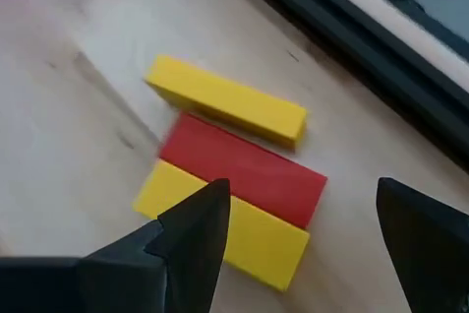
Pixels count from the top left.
Query: Does the yellow block located at (190, 87) appear on the left or right relative to the tool tip?
Result: left
Query: How far ahead of your fingertips is the yellow block located at (190, 87), counting only the way the gripper faces?
Result: 4.6 cm
Query: what's the forward distance to the red block located at (274, 184) from the fingertips along the approach axis
Result: 2.8 cm
Query: Is the red block located at (274, 184) within 3 cm of the gripper's line of approach? True or false?
Result: true
